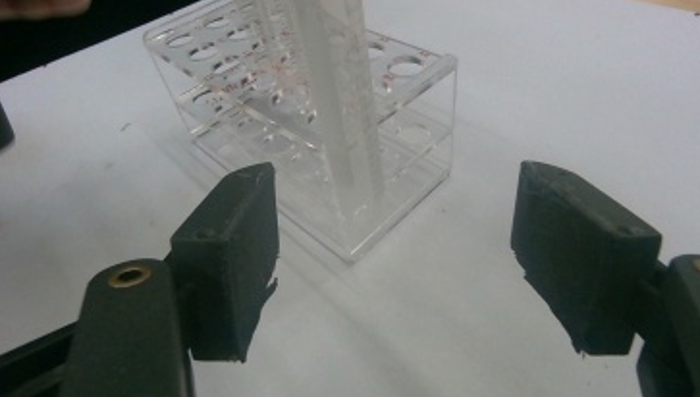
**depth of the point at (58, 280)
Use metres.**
0.220 m

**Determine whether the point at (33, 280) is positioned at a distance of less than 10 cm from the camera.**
no

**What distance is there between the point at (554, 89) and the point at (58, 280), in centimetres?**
31.4 cm

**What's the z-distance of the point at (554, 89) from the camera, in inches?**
10.8 in

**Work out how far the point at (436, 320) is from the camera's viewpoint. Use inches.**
7.0 in

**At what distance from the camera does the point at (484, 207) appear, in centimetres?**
21.6 cm

